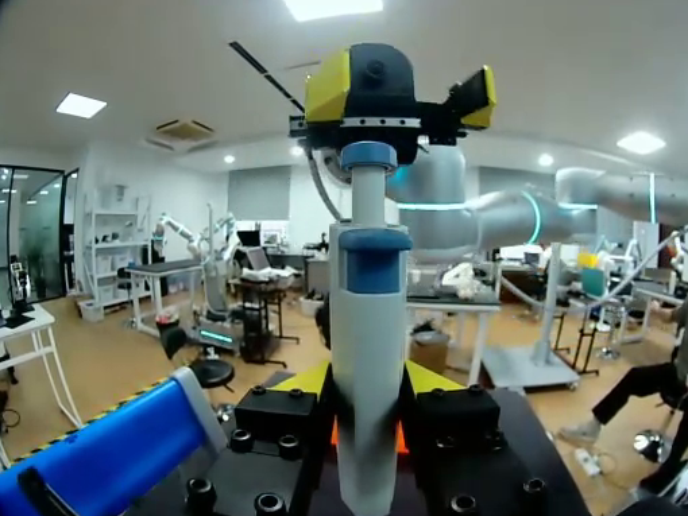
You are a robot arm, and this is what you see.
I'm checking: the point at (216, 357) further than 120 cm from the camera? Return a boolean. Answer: True
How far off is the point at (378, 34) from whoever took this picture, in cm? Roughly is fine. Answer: 161
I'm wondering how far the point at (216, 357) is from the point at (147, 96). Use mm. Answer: 2793
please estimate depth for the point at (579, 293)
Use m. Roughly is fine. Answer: 1.90
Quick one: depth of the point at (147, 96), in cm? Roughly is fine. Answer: 216
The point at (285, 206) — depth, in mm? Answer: 5786
